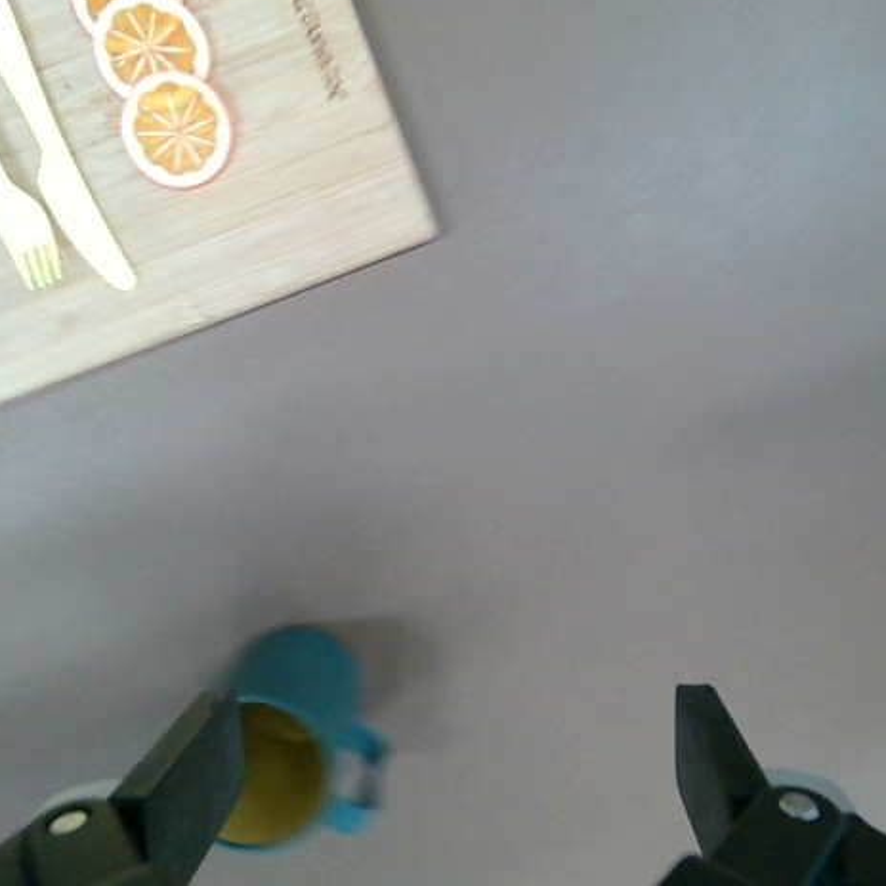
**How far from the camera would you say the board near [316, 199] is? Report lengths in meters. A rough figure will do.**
0.40

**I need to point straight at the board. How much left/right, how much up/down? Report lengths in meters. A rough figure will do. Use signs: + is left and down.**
[0.09, -0.16]

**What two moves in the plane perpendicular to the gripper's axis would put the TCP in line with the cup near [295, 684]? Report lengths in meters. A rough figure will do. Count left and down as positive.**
[0.10, 0.09]

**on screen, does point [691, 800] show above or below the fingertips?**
below

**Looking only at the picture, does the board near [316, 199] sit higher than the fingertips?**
yes

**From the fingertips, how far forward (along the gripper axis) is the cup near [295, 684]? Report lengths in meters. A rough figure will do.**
0.20

